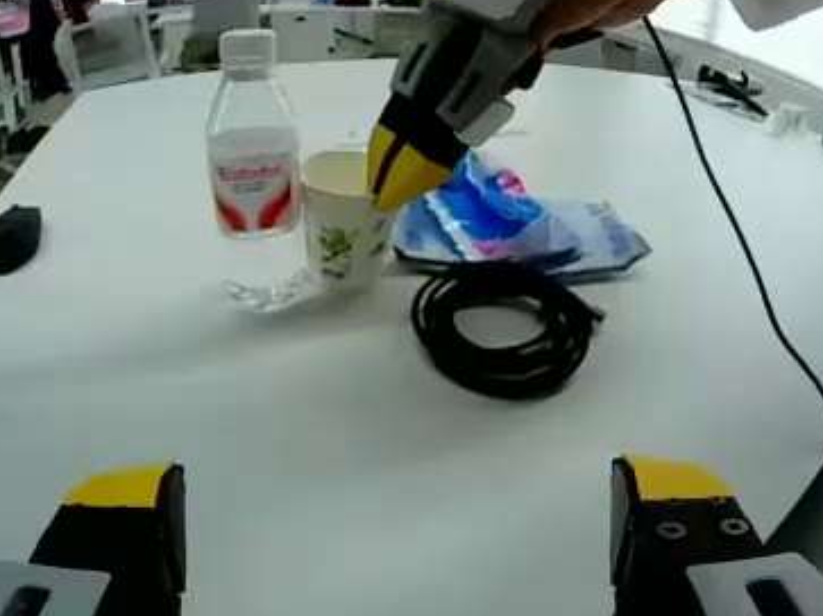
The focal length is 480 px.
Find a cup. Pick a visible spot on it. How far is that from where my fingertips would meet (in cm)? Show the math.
Where the fingertips would meet: at (388, 440), depth ≈ 12.4 cm
Cup: at (348, 236), depth ≈ 30.5 cm
Ahead = object depth - fingertip depth = 30.5 - 12.4 = 18.1 cm
Right of the fingertips ≈ -2.9 cm
Down from the fingertips ≈ -6.2 cm
Total distance = sqrt(ahead^2 + right^2 + down^2) = sqrt(18.1^2 + (-2.9)^2 + (-6.2)^2) = 19.4 cm
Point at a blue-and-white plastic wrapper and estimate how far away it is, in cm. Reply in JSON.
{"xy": [484, 218], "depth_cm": 38.7}
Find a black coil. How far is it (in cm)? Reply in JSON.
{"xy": [529, 370], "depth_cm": 26.9}
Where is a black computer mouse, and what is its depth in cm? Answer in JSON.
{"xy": [10, 236], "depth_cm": 32.0}
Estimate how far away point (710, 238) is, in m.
0.440
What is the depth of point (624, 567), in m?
0.074
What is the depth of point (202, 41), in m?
2.475
